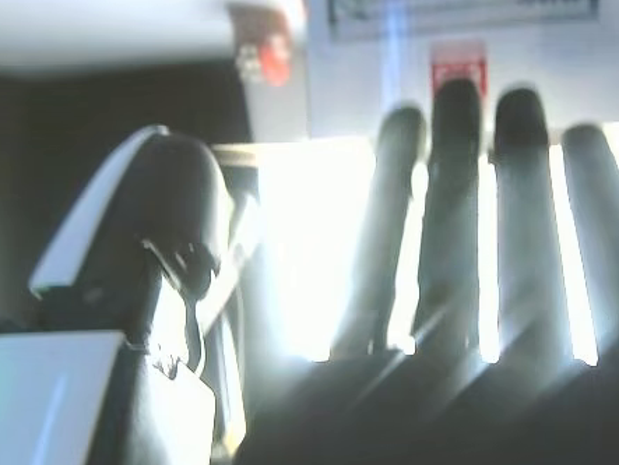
Q: What distance is the surface at (361, 113) from the camera at? Tell me briefly.
A: Roughly 218 mm from the viewpoint.
Q: From where this photo was taken, how far away is the surface at (418, 52)? Tell me briefly.
A: Looks like 204 mm.
Q: Using depth, how far is the surface at (418, 52) from the surface at (361, 113)? Tell me briefly.
A: Around 40 mm.
Q: How far off is the surface at (574, 2) from whoever took this picture? Answer in a sentence.
A: It's 178 mm away.
Q: Can you tell if the surface at (561, 94) is more than 90 mm away from the camera?
A: Yep.
Q: Quick one: depth of the surface at (326, 52)? Answer in a sentence.
A: The camera is 219 mm from the surface at (326, 52).
Q: Give an estimate of the distance between the surface at (574, 2) and the surface at (456, 62). Answer in a sentence.
A: The distance is about 59 mm.
